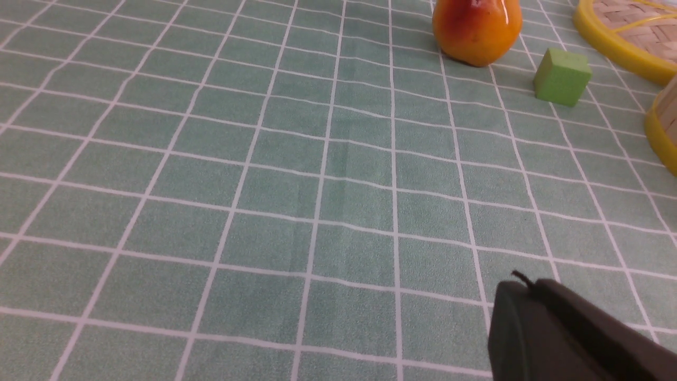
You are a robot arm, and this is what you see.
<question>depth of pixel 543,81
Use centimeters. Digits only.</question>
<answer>41.8</answer>
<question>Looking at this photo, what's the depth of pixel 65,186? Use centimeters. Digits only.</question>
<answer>26.1</answer>
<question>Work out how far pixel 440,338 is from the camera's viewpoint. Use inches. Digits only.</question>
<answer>9.3</answer>
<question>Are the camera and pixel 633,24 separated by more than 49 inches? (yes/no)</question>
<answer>no</answer>
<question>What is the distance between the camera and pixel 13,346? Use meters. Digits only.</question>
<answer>0.196</answer>
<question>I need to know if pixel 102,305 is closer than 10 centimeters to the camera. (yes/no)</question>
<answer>no</answer>
